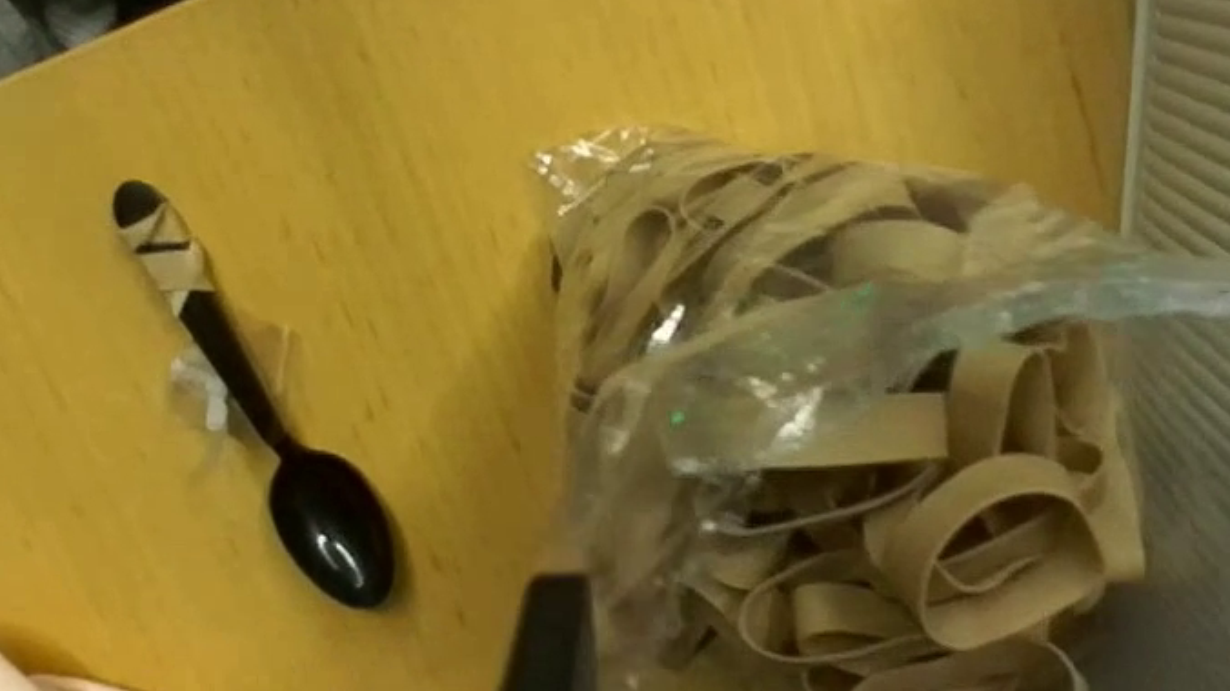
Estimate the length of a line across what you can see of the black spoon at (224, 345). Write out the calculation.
Real size ≈ 15.7 cm
Opposite edges: (127, 183), (379, 604)
Size in pixels = √((379 − 127)² + (604 − 183)²) = 491 px
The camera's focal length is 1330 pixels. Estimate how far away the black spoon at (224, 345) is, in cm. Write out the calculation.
Distance = focal length × real size / size in pixels = 1330 × 15.7 / 491 = 42.5 cm
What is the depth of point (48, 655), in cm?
48.5
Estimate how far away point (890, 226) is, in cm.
26.9
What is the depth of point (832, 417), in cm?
19.6
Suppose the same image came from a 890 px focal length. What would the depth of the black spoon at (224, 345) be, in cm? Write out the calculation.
Distance = focal length × real size / size in pixels = 890 × 15.7 / 491 = 28.5 cm
